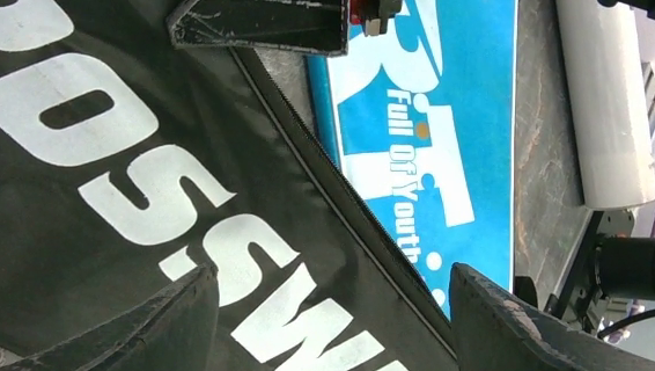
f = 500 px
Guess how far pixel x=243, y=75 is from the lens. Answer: roughly 25.2 cm
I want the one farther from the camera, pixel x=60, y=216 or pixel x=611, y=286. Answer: pixel x=611, y=286
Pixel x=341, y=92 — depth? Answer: roughly 30.2 cm
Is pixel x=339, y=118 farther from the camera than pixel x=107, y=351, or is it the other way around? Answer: pixel x=339, y=118
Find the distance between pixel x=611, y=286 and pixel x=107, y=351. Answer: roughly 52.1 cm
